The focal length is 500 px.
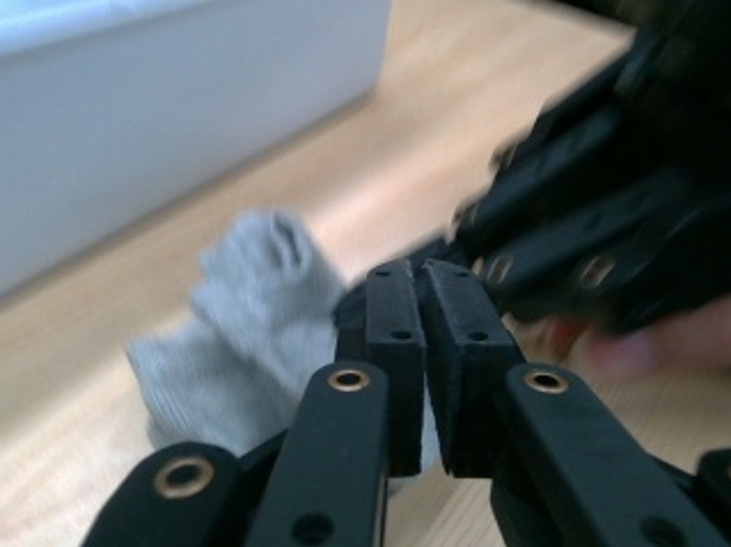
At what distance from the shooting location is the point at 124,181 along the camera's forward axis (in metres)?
0.17

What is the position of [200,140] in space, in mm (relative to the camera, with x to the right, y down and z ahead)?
(-63, -51, 191)

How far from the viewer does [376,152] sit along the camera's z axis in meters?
0.24

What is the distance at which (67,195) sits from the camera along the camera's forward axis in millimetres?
159

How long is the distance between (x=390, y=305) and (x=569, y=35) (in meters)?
0.38

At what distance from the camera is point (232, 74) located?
0.612 feet

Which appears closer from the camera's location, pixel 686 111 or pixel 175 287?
pixel 686 111

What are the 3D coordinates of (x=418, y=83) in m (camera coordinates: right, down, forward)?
(0.031, -0.113, 0.295)

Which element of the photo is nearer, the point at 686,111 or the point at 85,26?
the point at 686,111

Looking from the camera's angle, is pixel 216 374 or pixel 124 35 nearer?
pixel 216 374

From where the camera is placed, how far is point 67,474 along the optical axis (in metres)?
0.13

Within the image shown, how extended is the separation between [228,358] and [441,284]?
0.06 metres

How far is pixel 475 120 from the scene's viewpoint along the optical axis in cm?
27.1

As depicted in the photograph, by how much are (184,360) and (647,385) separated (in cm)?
14.4

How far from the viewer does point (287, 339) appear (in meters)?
0.12

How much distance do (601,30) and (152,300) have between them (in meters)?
0.39

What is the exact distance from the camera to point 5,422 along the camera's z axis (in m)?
0.14

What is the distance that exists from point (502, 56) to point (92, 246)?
28.2cm

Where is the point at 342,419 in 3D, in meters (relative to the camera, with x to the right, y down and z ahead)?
(-0.003, 0.017, 0.058)

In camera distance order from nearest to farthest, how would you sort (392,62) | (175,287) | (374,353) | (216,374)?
(374,353)
(216,374)
(175,287)
(392,62)

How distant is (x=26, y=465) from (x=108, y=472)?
0.069 feet

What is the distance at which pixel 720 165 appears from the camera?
0.10m

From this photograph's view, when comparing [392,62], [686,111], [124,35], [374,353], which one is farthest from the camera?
[392,62]
